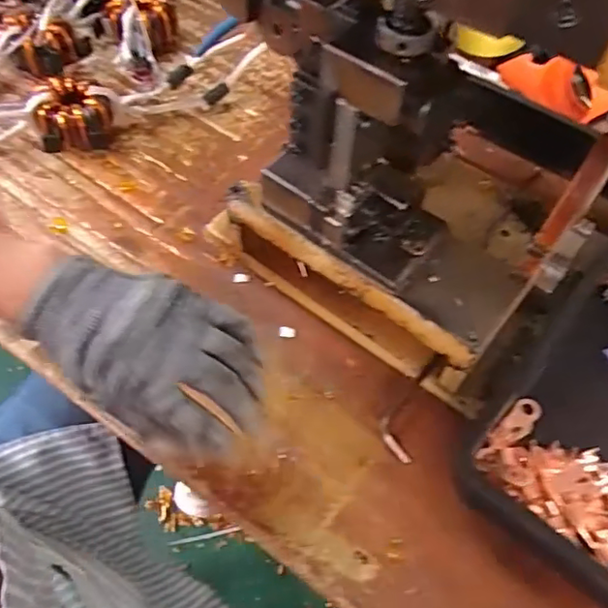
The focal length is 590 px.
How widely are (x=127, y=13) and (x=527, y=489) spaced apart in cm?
66.1

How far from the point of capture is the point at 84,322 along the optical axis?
0.325 m

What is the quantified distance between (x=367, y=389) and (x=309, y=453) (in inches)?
2.86

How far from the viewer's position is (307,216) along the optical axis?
0.452 m

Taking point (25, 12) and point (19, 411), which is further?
point (25, 12)

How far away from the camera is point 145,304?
1.075ft

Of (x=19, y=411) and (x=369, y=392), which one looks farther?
(x=19, y=411)

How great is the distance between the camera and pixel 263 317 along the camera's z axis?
524mm

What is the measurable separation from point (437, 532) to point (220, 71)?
57.3 centimetres

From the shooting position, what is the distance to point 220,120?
675 mm

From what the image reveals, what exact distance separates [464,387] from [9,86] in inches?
23.79

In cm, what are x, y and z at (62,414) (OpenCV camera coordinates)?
(-23.0, 10.5, 56.1)

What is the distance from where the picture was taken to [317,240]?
0.461m

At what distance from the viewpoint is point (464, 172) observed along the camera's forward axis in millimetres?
593

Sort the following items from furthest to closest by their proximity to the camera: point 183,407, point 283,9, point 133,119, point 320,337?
point 133,119 → point 320,337 → point 283,9 → point 183,407

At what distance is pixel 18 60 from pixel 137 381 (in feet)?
1.800

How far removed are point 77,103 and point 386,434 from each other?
1.511ft

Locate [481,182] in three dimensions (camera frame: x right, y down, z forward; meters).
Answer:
(0.180, -0.123, 0.599)

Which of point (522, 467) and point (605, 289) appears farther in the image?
point (605, 289)

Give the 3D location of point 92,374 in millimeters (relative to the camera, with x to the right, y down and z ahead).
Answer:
(-115, 38, 320)

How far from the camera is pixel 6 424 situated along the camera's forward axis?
55.4 cm

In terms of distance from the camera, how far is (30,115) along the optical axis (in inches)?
23.56

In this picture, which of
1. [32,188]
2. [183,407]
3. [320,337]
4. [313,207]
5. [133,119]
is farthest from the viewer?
[133,119]
